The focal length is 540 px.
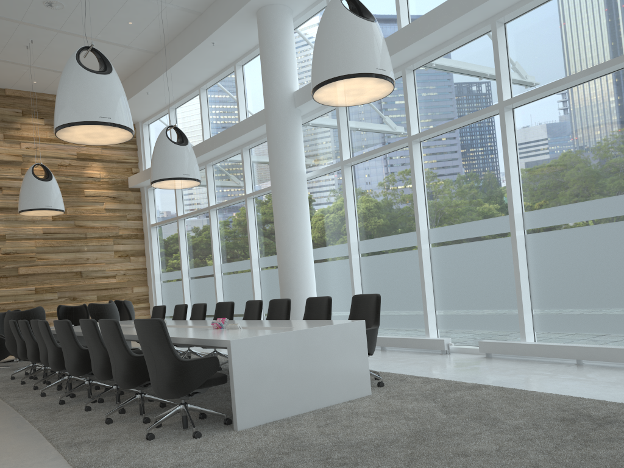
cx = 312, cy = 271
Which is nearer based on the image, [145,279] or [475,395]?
[475,395]

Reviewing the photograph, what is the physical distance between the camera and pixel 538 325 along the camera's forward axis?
6.69 m

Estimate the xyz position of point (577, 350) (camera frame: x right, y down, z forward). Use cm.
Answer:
(290, 86, 589)

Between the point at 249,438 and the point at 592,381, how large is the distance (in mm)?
3264

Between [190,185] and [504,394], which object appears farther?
[190,185]

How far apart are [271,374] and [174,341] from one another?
1172 mm

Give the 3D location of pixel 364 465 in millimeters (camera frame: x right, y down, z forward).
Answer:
(319, 1173, 3269)

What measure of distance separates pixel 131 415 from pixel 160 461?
171 cm

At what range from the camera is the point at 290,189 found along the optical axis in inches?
375

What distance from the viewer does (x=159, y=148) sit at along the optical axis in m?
9.24

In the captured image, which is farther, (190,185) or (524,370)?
(190,185)

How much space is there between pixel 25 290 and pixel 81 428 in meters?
10.1

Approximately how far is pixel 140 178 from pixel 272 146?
6.50m

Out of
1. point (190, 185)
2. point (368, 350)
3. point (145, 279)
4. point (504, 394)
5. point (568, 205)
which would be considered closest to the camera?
point (504, 394)

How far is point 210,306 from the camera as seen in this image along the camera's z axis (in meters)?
13.5

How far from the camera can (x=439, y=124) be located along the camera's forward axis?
7.79 m

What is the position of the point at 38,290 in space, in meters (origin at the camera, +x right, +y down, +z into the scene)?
(-6.95, 0.50, 13.73)

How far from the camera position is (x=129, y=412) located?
17.7 ft

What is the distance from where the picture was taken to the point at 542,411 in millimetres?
4118

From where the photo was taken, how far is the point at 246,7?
9627 millimetres

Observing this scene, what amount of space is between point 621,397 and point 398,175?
497cm

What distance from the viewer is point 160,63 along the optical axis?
12285 millimetres

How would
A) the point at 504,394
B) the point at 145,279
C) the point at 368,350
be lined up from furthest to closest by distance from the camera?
1. the point at 145,279
2. the point at 368,350
3. the point at 504,394
